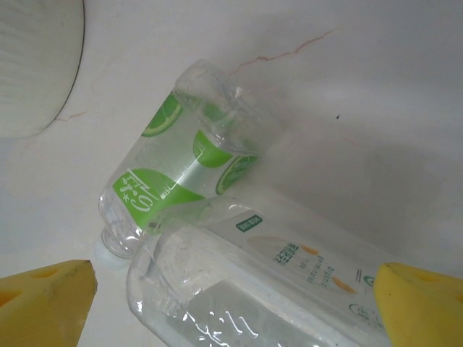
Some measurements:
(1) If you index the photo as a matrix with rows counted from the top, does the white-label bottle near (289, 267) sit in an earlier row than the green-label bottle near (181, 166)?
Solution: no
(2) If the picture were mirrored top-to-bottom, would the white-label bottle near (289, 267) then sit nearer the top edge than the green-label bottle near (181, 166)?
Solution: yes
